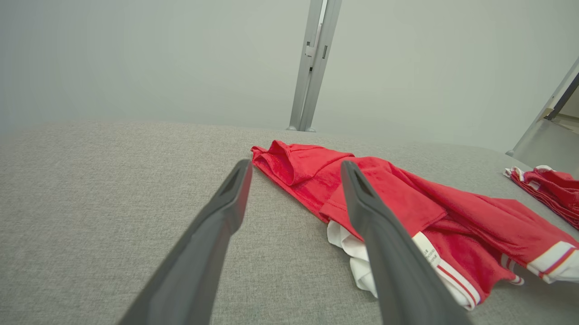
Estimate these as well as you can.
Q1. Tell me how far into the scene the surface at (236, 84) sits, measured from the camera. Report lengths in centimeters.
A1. roughly 64.2 cm

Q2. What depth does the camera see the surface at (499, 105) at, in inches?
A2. roughly 32.1 in

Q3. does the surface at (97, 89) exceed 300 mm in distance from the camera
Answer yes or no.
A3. yes

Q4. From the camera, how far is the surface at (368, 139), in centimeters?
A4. roughly 45.1 cm

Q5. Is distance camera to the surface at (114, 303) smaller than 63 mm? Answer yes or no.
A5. no

